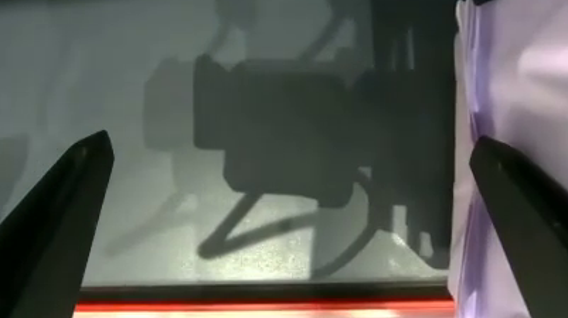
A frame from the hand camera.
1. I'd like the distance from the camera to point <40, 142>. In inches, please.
8.3 in.
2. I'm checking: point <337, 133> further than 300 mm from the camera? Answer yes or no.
No.
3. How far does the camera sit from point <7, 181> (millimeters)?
I'd say 213 mm.
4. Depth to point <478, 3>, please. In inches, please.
Point <478, 3> sits about 7.7 in away.
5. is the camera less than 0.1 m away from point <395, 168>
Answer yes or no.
No.
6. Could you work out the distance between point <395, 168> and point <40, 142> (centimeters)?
It's about 16.2 cm.
